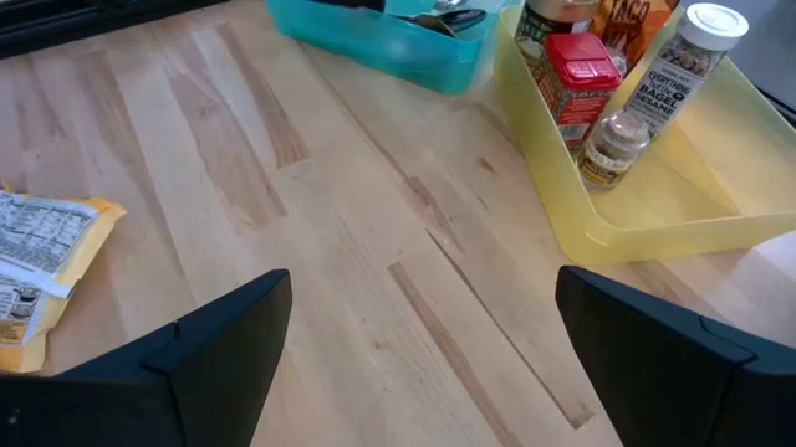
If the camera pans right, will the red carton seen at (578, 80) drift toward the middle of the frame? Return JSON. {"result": "yes"}
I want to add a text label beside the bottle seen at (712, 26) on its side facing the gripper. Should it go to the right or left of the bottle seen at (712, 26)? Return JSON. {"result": "left"}
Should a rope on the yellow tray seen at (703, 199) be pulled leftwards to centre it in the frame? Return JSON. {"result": "yes"}
